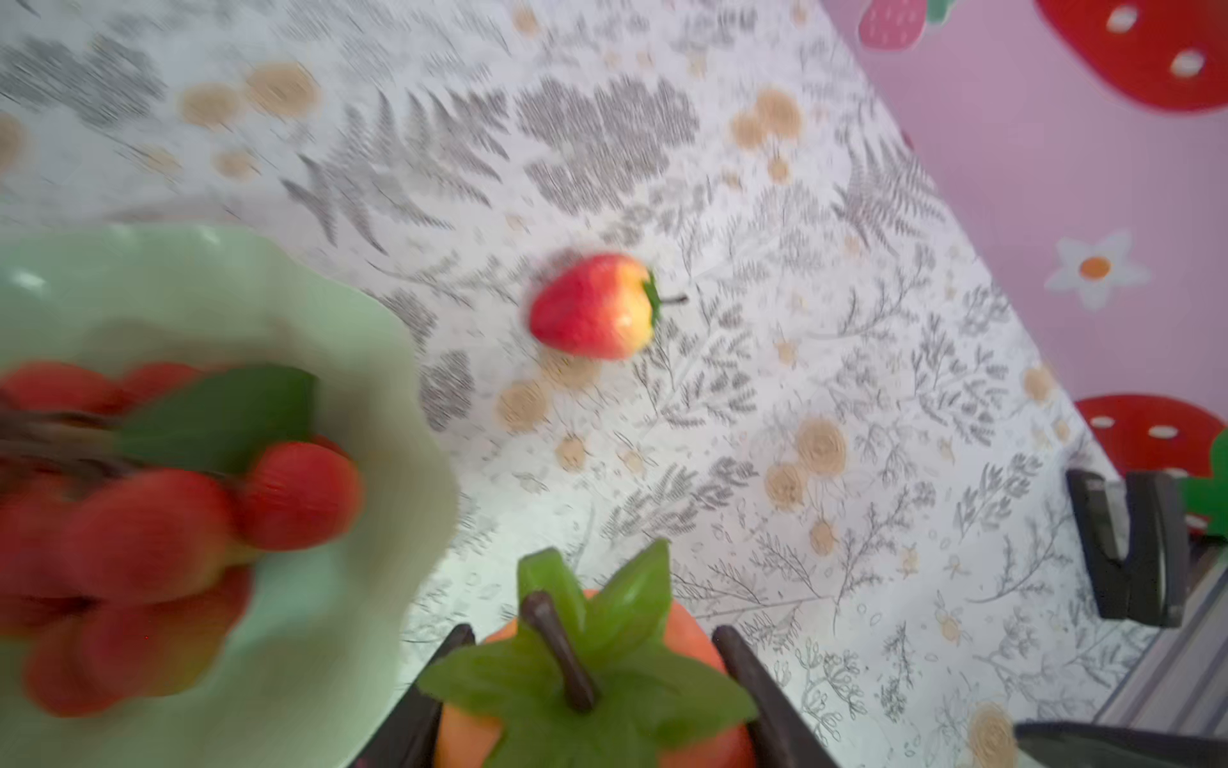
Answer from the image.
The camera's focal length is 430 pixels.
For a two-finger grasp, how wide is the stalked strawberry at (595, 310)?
6.1 cm

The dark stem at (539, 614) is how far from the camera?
6.7 cm

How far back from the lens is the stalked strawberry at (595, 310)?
23.1 cm

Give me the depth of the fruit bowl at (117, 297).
18.3 cm

